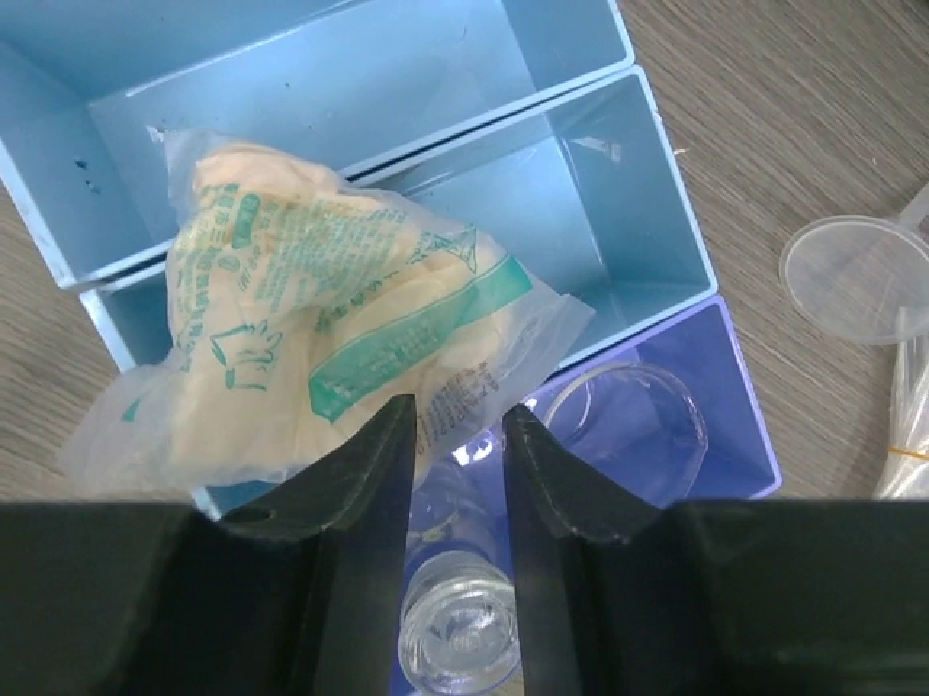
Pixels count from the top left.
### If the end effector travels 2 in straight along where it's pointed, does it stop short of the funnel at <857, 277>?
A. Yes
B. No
A. Yes

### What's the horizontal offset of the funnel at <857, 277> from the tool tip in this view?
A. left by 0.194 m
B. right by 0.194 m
B. right by 0.194 m

